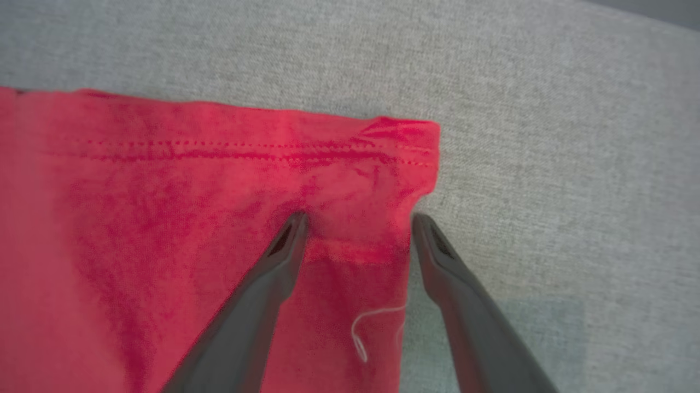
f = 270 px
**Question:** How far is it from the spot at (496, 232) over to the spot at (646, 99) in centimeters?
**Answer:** 9.2 centimeters

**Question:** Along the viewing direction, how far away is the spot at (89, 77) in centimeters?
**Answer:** 11.6 centimeters

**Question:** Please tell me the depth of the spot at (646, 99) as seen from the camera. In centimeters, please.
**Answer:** 11.3 centimeters

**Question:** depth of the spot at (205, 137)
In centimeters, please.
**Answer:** 11.0 centimeters

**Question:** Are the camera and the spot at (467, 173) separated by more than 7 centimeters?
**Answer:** Yep

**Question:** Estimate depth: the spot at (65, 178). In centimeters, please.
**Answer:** 10.6 centimeters

